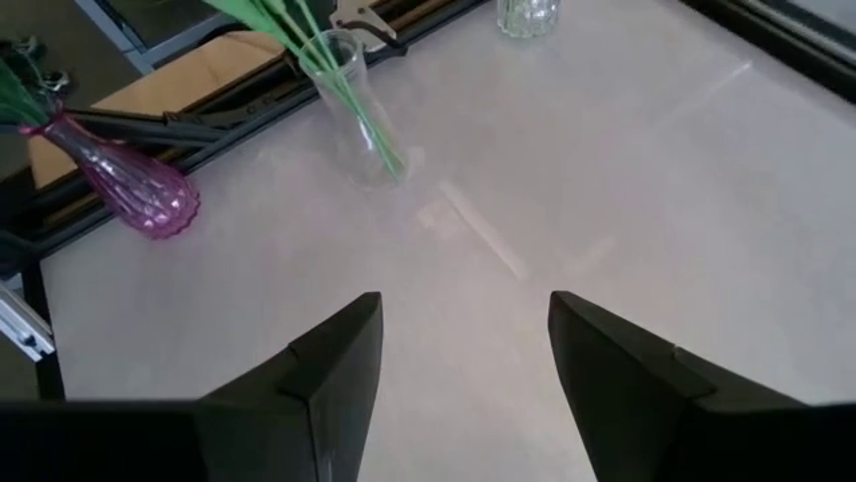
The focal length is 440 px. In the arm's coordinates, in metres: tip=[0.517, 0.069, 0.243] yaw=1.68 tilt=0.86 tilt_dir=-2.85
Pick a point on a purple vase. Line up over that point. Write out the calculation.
Purple vase: pixel (143, 189)
Where the gripper would land: (506, 411)
Offset right in the picture ≈ -0.306 m
Offset up in the picture ≈ 0.182 m
Picture right, in the arm's axes = (cos(yaw), sin(yaw)) = (cos(1.68), sin(1.68)) = (-0.109, 0.994)
Picture up, in the arm's axes = (-sin(yaw), cos(yaw)) = (-0.994, -0.109)
Move = offset right · picture right + offset up · picture up = -0.306 · (-0.109, 0.994) + 0.182 · (-0.994, -0.109) = (-0.148, -0.324) m
Target = tip + move = (0.517, 0.069) + (-0.148, -0.324) = (0.369, -0.255) m
Length of the move = √((-0.148)² + (-0.324)²) = 0.356 m
Lined up before the move (within 0.02 m)? 0.356 ≥ 0.02, so no
